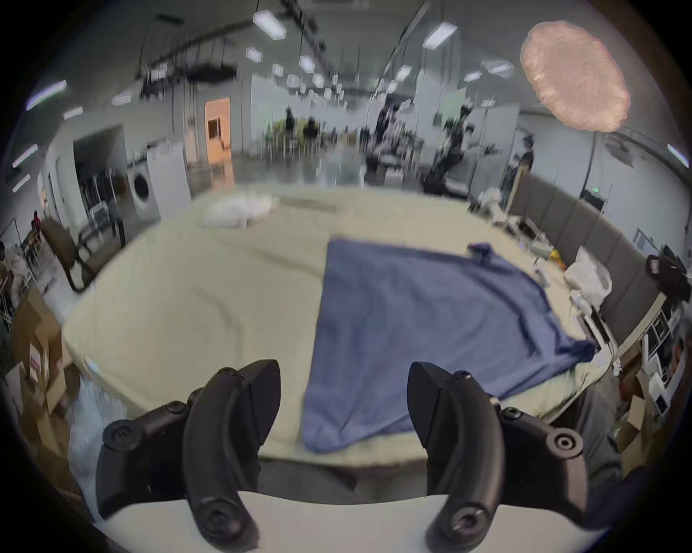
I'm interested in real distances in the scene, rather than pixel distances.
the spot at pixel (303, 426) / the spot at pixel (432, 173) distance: 3.11 m.
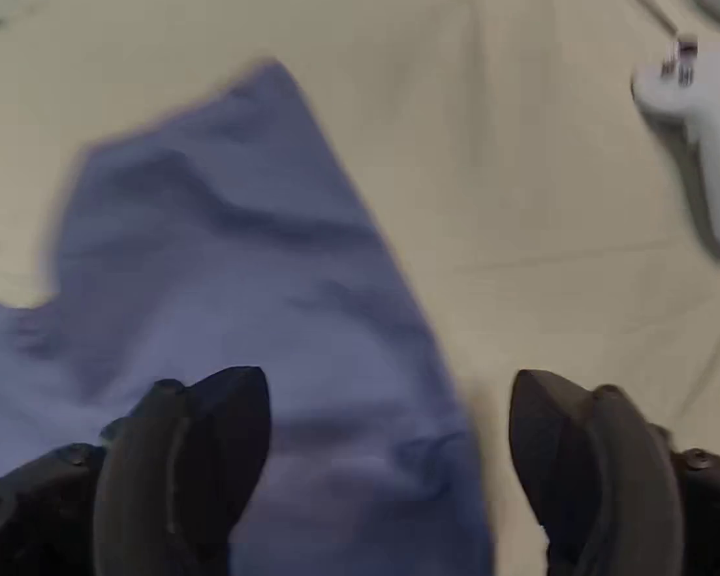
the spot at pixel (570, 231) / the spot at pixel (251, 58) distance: 0.24 m.
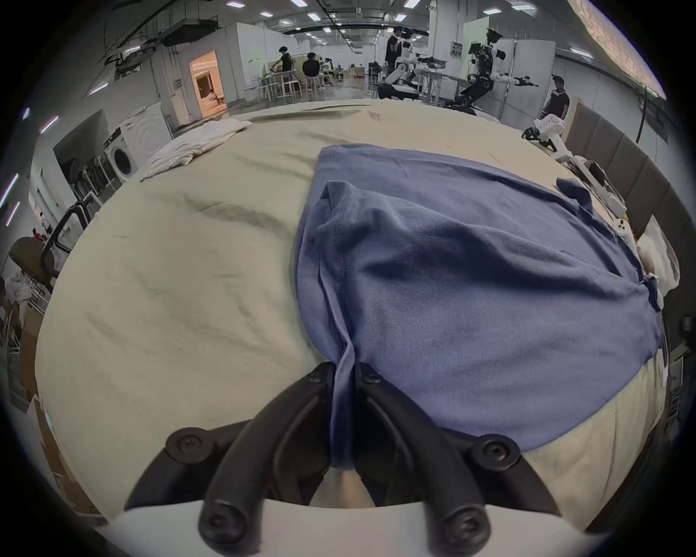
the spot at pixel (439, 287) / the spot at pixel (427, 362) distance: 0.05 m.
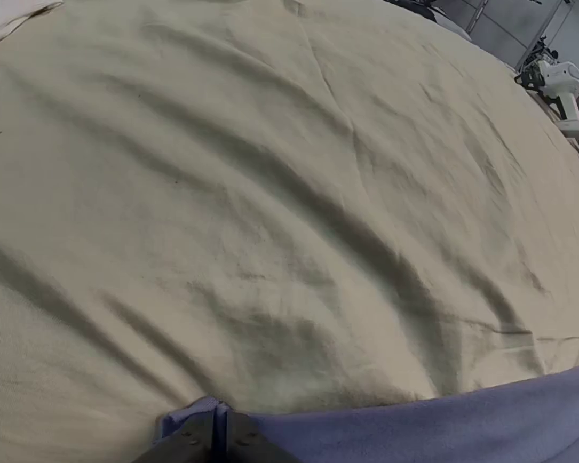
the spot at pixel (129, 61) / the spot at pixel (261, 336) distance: 0.20 m.
